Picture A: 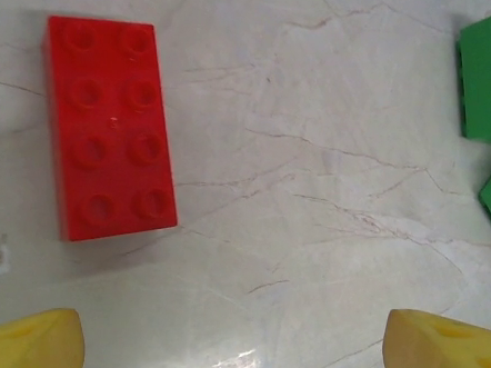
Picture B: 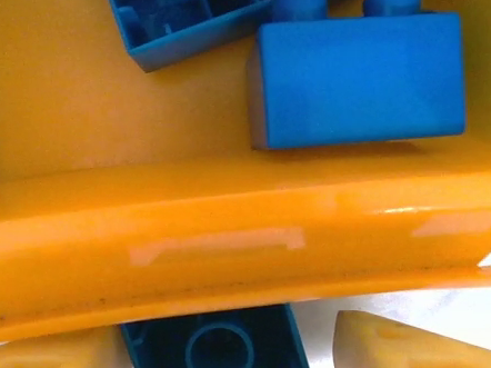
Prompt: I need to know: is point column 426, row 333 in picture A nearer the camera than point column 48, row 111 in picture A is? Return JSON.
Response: {"result": true}

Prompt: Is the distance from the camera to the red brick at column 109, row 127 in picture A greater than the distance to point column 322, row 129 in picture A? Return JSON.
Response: {"result": false}

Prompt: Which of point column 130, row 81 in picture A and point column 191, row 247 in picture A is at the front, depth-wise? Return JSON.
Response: {"result": "point column 130, row 81 in picture A"}

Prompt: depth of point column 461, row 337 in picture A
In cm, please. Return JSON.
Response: {"result_cm": 7.8}

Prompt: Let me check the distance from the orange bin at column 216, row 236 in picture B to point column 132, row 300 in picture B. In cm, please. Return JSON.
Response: {"result_cm": 2.0}

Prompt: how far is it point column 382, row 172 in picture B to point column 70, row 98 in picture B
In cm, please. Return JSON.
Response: {"result_cm": 6.8}

